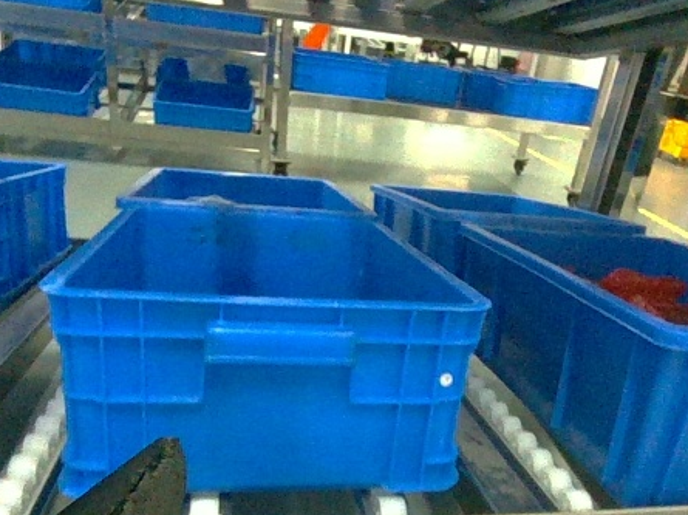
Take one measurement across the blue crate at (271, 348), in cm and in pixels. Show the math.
Real span ≈ 29.3 cm
Edges: (61, 351), (473, 346)
Span in the image = √((473 - 61)² + (351 - 346)²) = 412 px
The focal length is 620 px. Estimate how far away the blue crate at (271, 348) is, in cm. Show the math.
Distance = focal length × real span / span in the image = 620 × 29.3 / 412 = 44.1 cm
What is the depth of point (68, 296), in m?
0.395
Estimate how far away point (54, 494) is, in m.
0.534
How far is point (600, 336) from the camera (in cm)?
56.1
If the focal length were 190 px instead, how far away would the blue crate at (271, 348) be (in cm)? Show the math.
Distance = focal length × real span / span in the image = 190 × 29.3 / 412 = 13.5 cm
